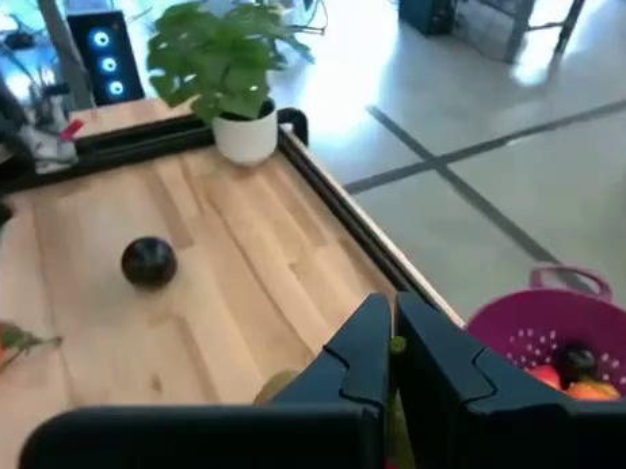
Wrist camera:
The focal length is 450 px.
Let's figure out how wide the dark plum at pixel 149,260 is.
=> 5.7 centimeters
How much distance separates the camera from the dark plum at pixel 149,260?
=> 47.8 centimeters
